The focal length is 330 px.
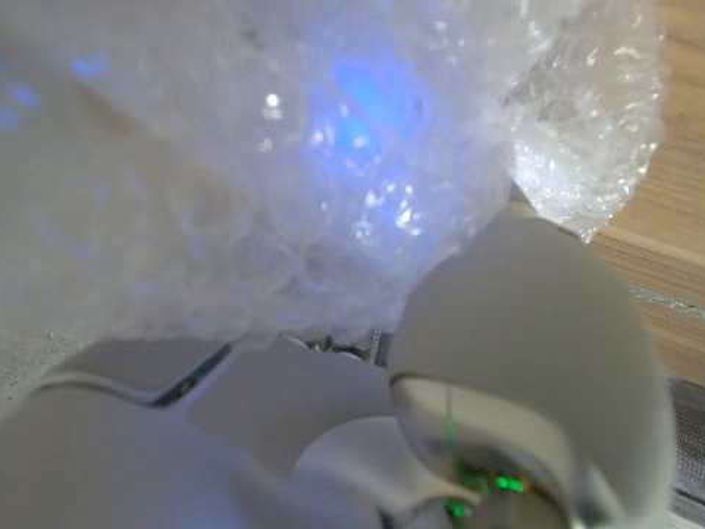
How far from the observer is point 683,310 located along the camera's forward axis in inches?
10.33

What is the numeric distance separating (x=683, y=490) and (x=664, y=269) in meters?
0.39

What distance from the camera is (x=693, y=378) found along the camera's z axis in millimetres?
438

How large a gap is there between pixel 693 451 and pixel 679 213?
18.40 inches

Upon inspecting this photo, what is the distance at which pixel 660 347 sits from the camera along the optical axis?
1.219 feet

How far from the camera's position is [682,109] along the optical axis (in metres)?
0.12

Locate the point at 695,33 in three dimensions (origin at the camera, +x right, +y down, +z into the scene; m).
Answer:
(0.110, -0.068, 0.098)

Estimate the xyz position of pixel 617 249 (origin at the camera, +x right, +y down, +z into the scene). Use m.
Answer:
(0.189, -0.010, 0.218)

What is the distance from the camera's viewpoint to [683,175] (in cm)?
14.3

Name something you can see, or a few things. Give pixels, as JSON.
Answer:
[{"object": "bubble wrap", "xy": [268, 147]}]

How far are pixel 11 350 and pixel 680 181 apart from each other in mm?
657

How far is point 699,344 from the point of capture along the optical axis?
0.32m

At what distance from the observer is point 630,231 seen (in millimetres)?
194

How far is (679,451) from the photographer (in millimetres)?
409

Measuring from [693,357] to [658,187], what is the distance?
35.8 centimetres
